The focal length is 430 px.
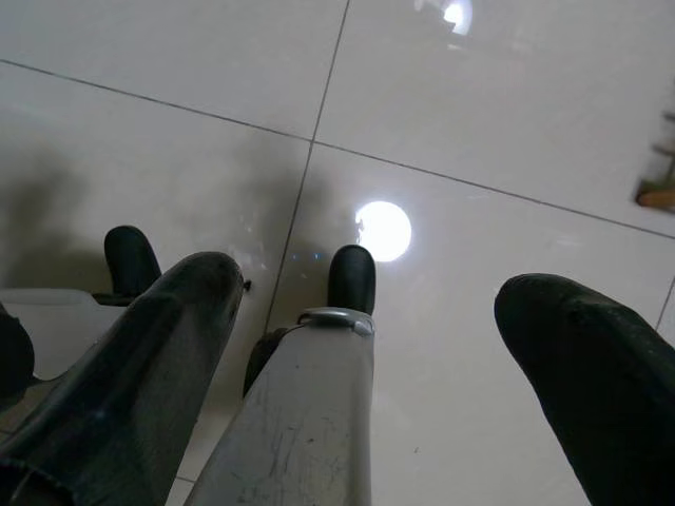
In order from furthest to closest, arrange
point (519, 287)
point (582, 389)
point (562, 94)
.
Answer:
point (562, 94) → point (519, 287) → point (582, 389)

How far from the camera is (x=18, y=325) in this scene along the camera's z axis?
0.343 metres

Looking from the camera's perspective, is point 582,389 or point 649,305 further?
point 649,305

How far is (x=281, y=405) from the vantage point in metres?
0.179

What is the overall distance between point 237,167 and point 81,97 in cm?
25.5

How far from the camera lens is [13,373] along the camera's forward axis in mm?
319

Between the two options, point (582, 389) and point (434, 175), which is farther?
point (434, 175)

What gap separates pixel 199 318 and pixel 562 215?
2.180 feet

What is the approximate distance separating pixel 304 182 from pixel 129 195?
263 millimetres

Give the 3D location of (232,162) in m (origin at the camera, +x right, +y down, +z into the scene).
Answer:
(-0.157, -0.132, 0.640)

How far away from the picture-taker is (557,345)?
0.079 metres

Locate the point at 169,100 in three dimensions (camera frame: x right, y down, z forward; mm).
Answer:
(-249, -223, 629)

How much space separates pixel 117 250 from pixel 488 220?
567 mm

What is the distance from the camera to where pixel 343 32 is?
1.974 feet

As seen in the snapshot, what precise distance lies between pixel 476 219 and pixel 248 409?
53.8 cm

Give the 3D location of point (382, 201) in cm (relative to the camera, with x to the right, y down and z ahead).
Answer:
(7.0, -7.3, 64.1)

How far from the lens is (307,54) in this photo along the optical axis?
620 mm

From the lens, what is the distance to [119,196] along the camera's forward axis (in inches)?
24.99

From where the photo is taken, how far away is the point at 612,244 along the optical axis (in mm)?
631

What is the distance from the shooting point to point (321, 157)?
2.105 feet

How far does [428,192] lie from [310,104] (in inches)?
8.71

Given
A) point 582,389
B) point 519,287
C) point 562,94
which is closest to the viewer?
point 582,389

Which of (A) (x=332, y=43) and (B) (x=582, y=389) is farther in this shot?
(A) (x=332, y=43)
